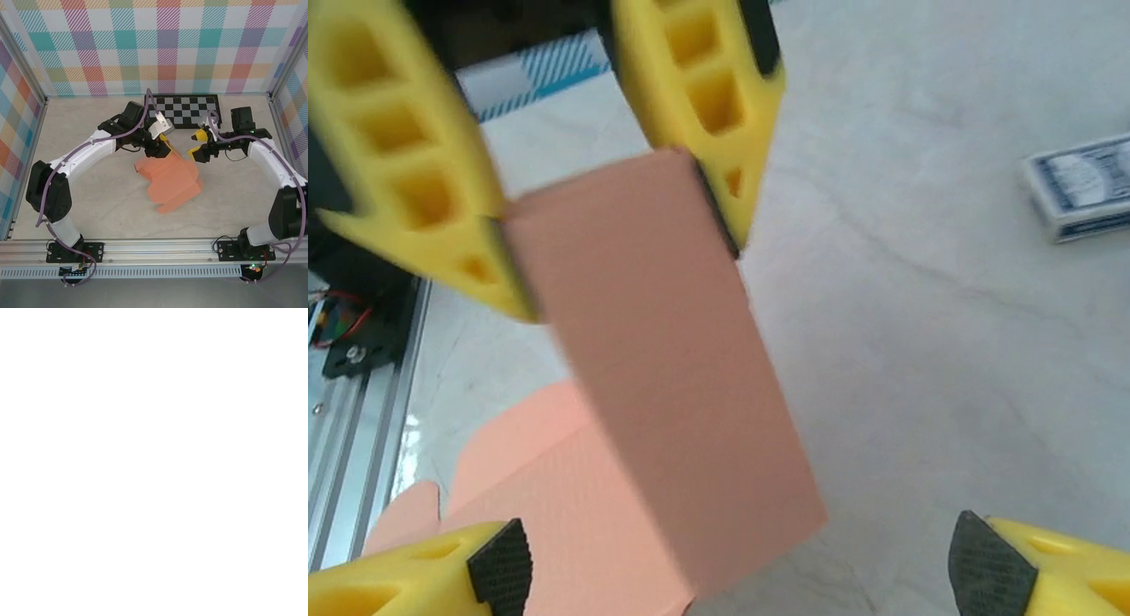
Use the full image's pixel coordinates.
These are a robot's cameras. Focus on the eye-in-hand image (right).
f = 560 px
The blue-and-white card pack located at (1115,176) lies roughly 36 cm from the fingertips.
